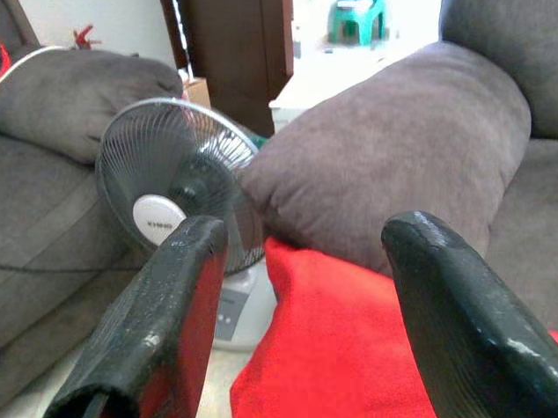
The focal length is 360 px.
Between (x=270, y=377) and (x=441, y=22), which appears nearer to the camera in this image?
(x=270, y=377)

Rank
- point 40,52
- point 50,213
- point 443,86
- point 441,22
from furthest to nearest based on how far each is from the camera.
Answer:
point 40,52 > point 441,22 > point 50,213 > point 443,86

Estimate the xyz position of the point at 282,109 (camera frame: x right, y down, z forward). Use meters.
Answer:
(0.011, -0.293, 1.043)

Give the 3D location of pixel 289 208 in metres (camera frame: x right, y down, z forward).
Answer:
(0.011, -0.001, 0.374)

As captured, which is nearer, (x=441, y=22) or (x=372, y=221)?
(x=372, y=221)

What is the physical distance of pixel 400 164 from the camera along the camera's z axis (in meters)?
0.37

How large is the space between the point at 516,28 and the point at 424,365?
746mm

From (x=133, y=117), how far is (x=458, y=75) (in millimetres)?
526

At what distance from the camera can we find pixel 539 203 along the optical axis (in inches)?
18.46

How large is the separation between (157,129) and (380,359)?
1.469 ft

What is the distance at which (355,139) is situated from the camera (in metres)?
0.39

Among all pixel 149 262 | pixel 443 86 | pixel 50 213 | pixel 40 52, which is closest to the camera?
pixel 149 262

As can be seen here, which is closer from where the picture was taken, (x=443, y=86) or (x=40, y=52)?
(x=443, y=86)

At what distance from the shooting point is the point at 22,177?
0.65m

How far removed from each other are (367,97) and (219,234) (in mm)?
423

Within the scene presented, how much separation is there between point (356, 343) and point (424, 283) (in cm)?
25.1

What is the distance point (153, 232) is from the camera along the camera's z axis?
22.78 inches

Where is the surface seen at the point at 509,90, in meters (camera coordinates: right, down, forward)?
(0.401, -0.207, 0.609)

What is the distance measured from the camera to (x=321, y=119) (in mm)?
423

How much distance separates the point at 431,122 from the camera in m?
0.43

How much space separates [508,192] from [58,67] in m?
0.88

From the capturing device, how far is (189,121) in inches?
21.16

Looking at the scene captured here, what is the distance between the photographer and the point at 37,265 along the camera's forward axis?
60.6cm
